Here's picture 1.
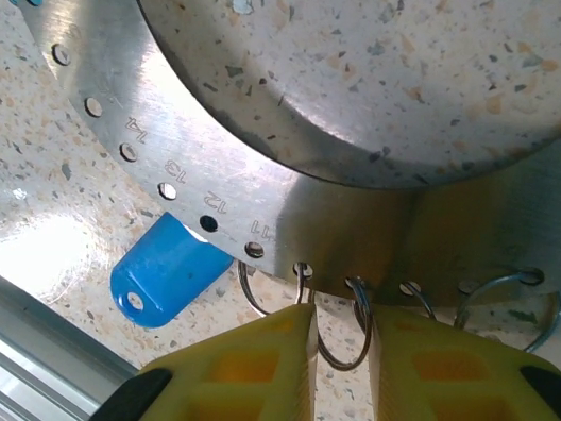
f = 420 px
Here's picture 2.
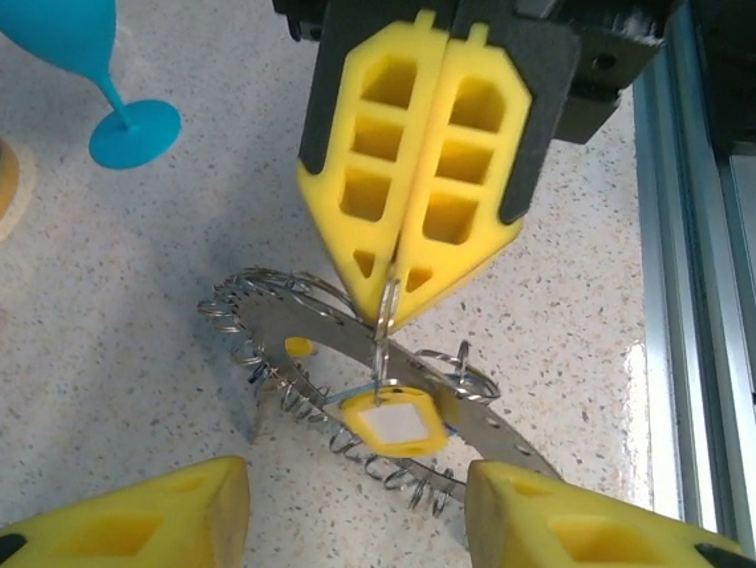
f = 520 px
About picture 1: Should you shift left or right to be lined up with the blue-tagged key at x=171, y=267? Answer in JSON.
{"estimate": "left"}
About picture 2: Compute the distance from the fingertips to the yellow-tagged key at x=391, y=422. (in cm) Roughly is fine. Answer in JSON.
{"estimate_cm": 4}
